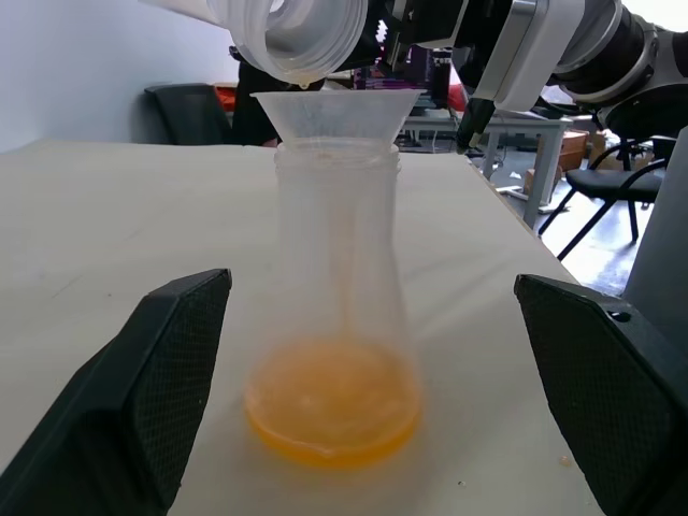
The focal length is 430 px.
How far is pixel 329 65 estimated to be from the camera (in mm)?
165

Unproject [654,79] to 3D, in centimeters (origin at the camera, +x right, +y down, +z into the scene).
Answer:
(20.5, -12.0, 27.6)

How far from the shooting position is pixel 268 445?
0.181 metres

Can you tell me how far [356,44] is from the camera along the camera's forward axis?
0.555 feet

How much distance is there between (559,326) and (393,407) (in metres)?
0.128

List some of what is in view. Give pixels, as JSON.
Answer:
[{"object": "bottle", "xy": [334, 268]}, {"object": "orange liquid", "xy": [334, 404]}, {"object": "funnel", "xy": [334, 111]}]

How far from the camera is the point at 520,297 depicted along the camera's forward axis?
0.342 feet

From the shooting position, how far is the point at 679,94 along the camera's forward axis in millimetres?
279

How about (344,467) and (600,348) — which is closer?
(600,348)

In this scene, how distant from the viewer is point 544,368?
0.293 feet

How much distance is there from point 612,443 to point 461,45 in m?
0.154

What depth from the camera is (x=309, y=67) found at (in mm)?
164

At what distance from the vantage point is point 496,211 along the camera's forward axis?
504mm

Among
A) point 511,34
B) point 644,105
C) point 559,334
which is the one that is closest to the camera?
point 559,334

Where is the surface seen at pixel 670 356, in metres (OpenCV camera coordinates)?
(0.049, 0.014, 0.063)

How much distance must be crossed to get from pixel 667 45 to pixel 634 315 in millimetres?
296

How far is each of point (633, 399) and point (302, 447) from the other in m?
0.138

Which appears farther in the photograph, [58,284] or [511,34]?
[58,284]
